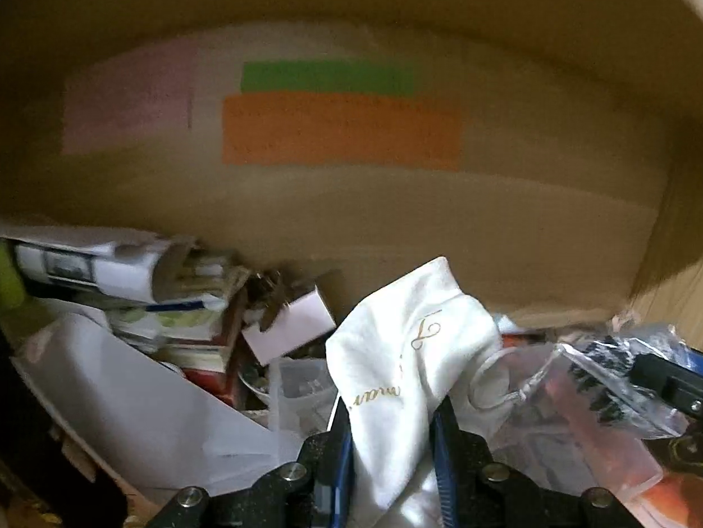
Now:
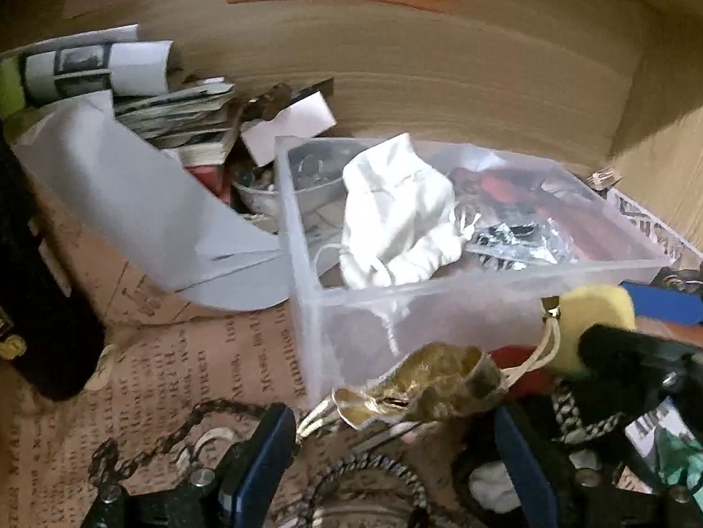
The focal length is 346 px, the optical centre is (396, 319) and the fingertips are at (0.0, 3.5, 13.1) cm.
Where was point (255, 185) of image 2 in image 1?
[257, 383]
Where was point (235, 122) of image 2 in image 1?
[234, 326]
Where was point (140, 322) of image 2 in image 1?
[158, 503]
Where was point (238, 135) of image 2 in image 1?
[239, 332]
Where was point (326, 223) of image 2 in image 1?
[323, 420]
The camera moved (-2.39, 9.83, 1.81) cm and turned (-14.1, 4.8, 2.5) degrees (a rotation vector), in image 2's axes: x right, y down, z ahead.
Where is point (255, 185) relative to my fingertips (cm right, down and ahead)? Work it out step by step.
In image 1: (257, 383)
Lens distortion: too large to triangulate
Depth ≈ 24.4 cm
Right of the camera ≈ -11.2 cm
Down from the camera ≈ -10.7 cm
Offset = (right, down, depth) − fingertips = (-11.2, -10.7, 24.4) − (0.0, 3.5, 13.1) = (-11.2, -14.2, 11.3) cm
Would the fingertips close on that exact spot? no
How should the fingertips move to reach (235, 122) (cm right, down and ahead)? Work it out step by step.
In image 1: (234, 326)
Lens distortion: too large to triangulate
Depth ≈ 21.2 cm
Right of the camera ≈ -12.3 cm
Down from the camera ≈ -15.0 cm
Offset = (right, down, depth) − fingertips = (-12.3, -15.0, 21.2) − (0.0, 3.5, 13.1) = (-12.3, -18.5, 8.1) cm
Would the fingertips close on that exact spot? no
